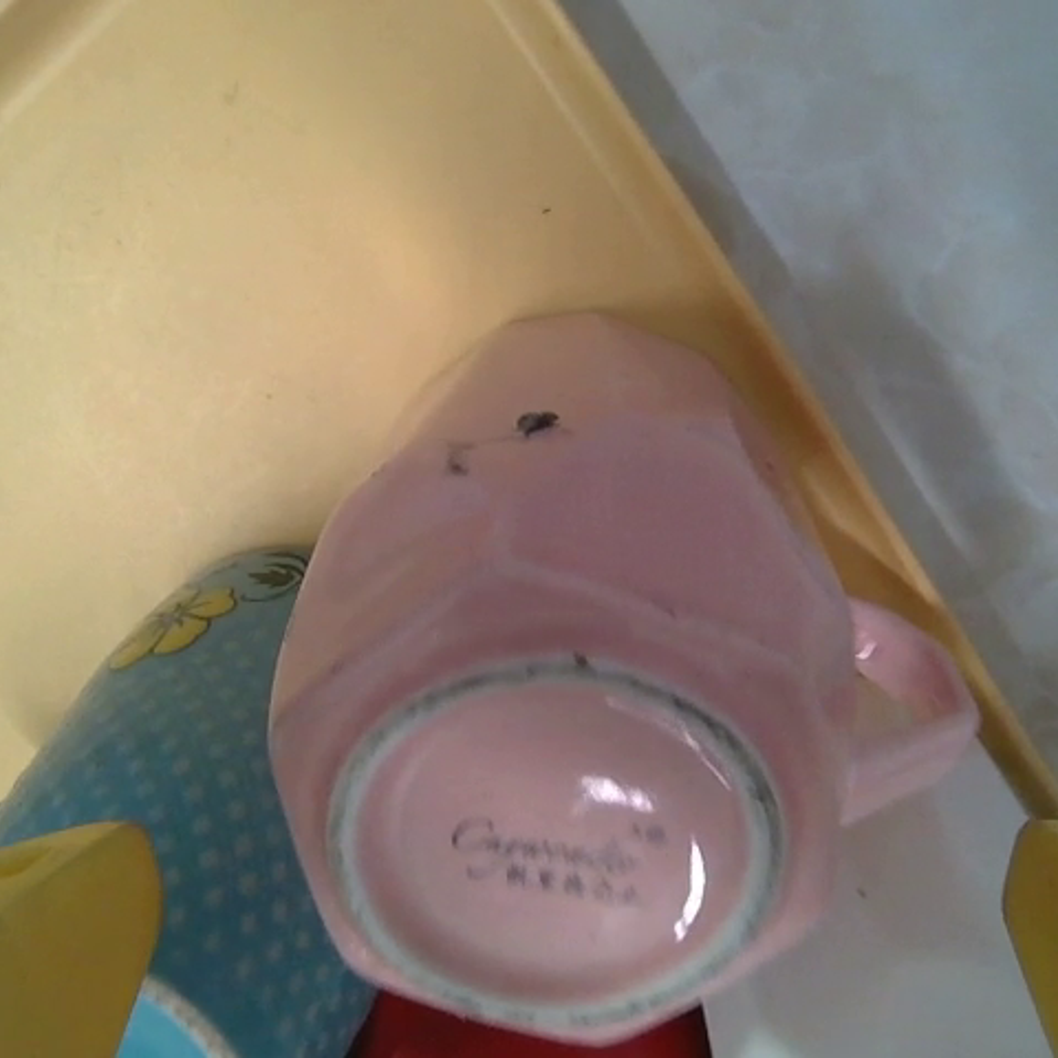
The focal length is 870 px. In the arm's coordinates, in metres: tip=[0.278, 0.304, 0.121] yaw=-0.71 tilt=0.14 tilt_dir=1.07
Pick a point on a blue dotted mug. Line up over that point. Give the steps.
Blue dotted mug: at (159, 748)
Spot straight below the gripper: (583, 865)
Error right in the picture ≈ -0.066 m
Error up in the picture ≈ -0.011 m, ignoring height (the point only appears above the landing spot because of the viewpoint)
Picture right, in the arm's axes = (cos(yaw), sin(yaw)) = (cos(-0.71), sin(-0.71)) = (0.758, -0.652)
Picture up, in the arm's axes = (-sin(yaw), cos(yaw)) = (0.652, 0.758)
Move = error right · picture right + error up · picture up = -0.066 · (0.758, -0.652) + (-0.011) · (0.652, 0.758) = (-0.057, 0.035) m
Goal = tip + move = (0.278, 0.304) + (-0.057, 0.035) = (0.221, 0.339) m
Distance to move = √((-0.057)² + 0.035²) = 0.067 m
Lined up before the move (within 0.02 m)? 0.067 ≥ 0.02, so no
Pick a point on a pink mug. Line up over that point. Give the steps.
Pink mug: at (589, 706)
Spot straight below the gripper: (583, 865)
Error right in the picture ≈ 0.000 m
Error up in the picture ≈ 0.021 m
Picture right, in the arm's axes = (cos(yaw), sin(yaw)) = (cos(-0.71), sin(-0.71)) = (0.758, -0.652)
Picture up, in the arm's axes = (-sin(yaw), cos(yaw)) = (0.652, 0.758)
Move = error right · picture right + error up · picture up = 0.000 · (0.758, -0.652) + 0.021 · (0.652, 0.758) = (0.014, 0.016) m
Goal = tip + move = (0.278, 0.304) + (0.014, 0.016) = (0.292, 0.320) m
Distance to move = √(0.014² + 0.016²) = 0.021 m
Lined up before the move (within 0.02 m)? 0.021 ≥ 0.02, so no
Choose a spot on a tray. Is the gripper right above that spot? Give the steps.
Tray: at (188, 236)
Spot straight below the gripper: (583, 865)
Error right in the picture ≈ -0.082 m
Error up in the picture ≈ 0.066 m
Picture right, in the arm's axes = (cos(yaw), sin(yaw)) = (cos(-0.71), sin(-0.71)) = (0.758, -0.652)
Picture up, in the arm's axes = (-sin(yaw), cos(yaw)) = (0.652, 0.758)
Move = error right · picture right + error up · picture up = -0.082 · (0.758, -0.652) + 0.066 · (0.652, 0.758) = (-0.019, 0.103) m
Goal = tip + move = (0.278, 0.304) + (-0.019, 0.103) = (0.259, 0.407) m
Distance to move = √((-0.019)² + 0.103²) = 0.105 m
Lined up (within 0.02 m)? 0.105 ≥ 0.02, so no
